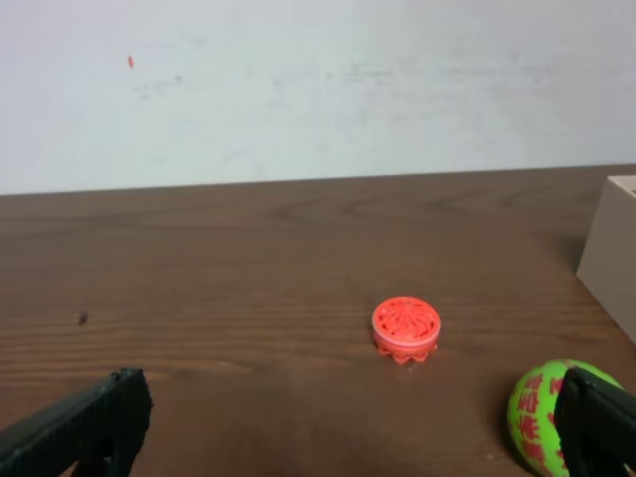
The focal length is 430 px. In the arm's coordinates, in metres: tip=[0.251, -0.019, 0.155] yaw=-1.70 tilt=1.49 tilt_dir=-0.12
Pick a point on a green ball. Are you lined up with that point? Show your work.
Green ball: at (534, 436)
Spot straight below the gripper: below the picture
Offset right in the picture ≈ 0.099 m
Offset up in the picture ≈ 0.078 m
Picture right, in the arm's axes = (cos(yaw), sin(yaw)) = (cos(-1.70), sin(-1.70)) = (-0.129, -0.992)
Picture up, in the arm's axes = (-sin(yaw), cos(yaw)) = (0.992, -0.129)
Move = offset right · picture right + offset up · picture up = 0.099 · (-0.129, -0.992) + 0.078 · (0.992, -0.129) = (0.065, -0.108) m
Target = tip + move = (0.251, -0.019) + (0.065, -0.108) = (0.316, -0.127) m
Distance to move = √(0.065² + (-0.108)²) = 0.126 m
Lined up (within 0.02 m)? 0.126 ≥ 0.02, so no
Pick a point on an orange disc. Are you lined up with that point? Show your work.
Orange disc: at (404, 318)
Spot straight below the gripper: below the picture
Offset right in the picture ≈ 0.044 m
Offset up in the picture ≈ 0.191 m
Picture right, in the arm's axes = (cos(yaw), sin(yaw)) = (cos(-1.70), sin(-1.70)) = (-0.129, -0.992)
Picture up, in the arm's axes = (-sin(yaw), cos(yaw)) = (0.992, -0.129)
Move = offset right · picture right + offset up · picture up = 0.044 · (-0.129, -0.992) + 0.191 · (0.992, -0.129) = (0.184, -0.068) m
Target = tip + move = (0.251, -0.019) + (0.184, -0.068) = (0.435, -0.087) m
Distance to move = √(0.184² + (-0.068)²) = 0.196 m
Lined up (within 0.02 m)? 0.196 ≥ 0.02, so no
